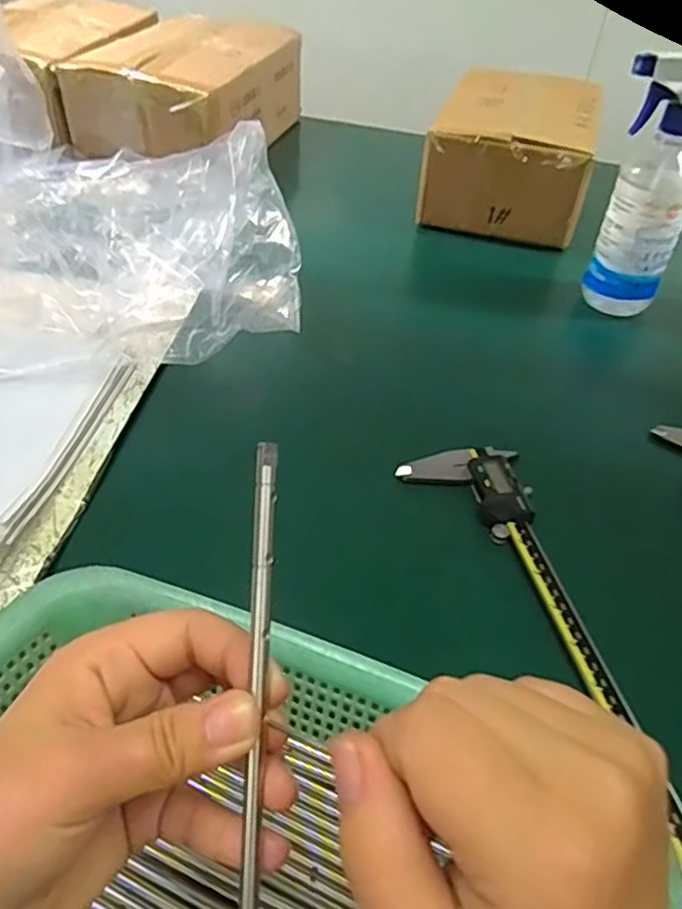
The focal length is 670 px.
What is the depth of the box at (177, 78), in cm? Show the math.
Edge pixels: (61, 97), (300, 72)
True size ≈ 31.8 cm
Size in pixels = sqrt((300 - 61)^2 + (97 - 72)^2) = 240 px
Distance = focal length * true size / size in pixels = 670 * 31.8 / 240 = 88.8 cm
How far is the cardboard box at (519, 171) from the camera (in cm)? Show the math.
Edge pixels: (523, 73), (496, 240)
True size ≈ 20.1 cm
Size in pixels = sqrt((523 - 496)^2 + (240 - 73)^2) = 169 px
Distance = focal length * true size / size in pixels = 670 * 20.1 / 169 = 79.7 cm
